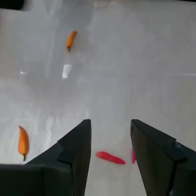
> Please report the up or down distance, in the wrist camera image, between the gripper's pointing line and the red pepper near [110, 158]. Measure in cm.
down: 15.7cm
